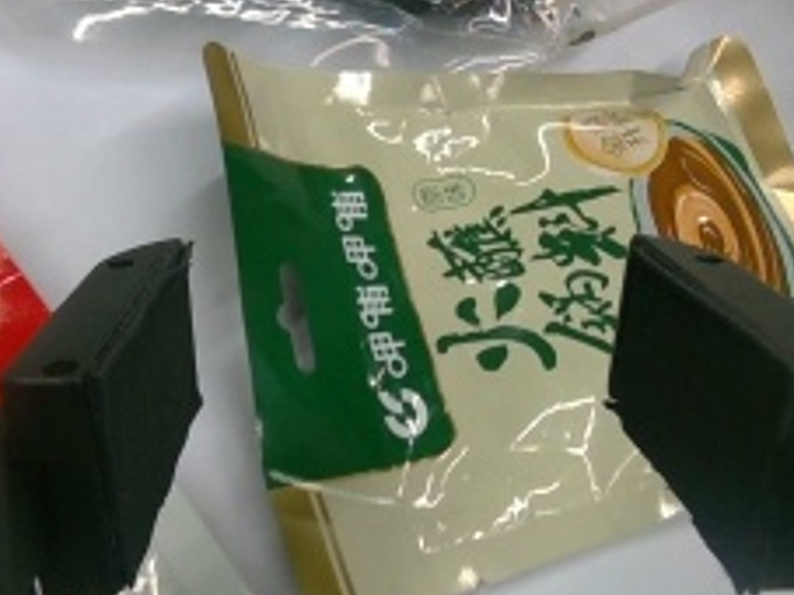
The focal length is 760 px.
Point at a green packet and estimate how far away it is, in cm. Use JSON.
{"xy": [445, 197], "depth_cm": 20.1}
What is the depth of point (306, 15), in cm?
20.2
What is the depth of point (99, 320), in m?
0.09
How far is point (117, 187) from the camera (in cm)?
18.2
